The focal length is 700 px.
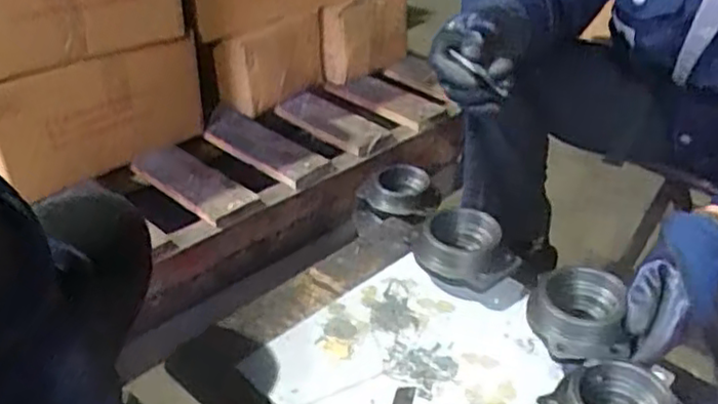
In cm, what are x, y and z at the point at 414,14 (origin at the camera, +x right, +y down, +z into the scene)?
(16.3, -54.5, 204.0)

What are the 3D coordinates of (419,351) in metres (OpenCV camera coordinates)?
(0.060, 0.149, 0.701)

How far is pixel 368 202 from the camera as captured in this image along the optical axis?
1.061 m

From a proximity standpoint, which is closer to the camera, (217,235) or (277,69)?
(217,235)

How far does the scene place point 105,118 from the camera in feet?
3.876

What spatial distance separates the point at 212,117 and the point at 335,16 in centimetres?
33.5

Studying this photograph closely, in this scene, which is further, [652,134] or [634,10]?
[652,134]

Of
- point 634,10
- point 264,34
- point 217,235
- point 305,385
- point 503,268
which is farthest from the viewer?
point 264,34

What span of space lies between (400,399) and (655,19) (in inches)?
20.58

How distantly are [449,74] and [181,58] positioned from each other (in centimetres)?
65.3

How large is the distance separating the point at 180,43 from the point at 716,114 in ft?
2.709

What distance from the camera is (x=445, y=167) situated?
136.7cm

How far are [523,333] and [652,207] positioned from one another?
56.3cm

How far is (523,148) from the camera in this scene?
3.543 ft

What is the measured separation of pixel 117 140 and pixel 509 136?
65.6 centimetres

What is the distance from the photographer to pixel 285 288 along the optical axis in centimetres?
79.0

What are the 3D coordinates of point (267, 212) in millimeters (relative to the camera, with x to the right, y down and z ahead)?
(-157, 18, 1201)

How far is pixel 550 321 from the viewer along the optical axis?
2.220ft

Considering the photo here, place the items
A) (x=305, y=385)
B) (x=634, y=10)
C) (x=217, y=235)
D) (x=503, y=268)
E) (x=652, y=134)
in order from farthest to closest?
(x=217, y=235) → (x=652, y=134) → (x=634, y=10) → (x=503, y=268) → (x=305, y=385)

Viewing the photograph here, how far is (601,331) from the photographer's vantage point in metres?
0.649

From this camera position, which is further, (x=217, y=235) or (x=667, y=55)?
(x=217, y=235)

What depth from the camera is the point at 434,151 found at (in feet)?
4.390

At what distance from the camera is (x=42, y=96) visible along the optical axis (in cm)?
114.4
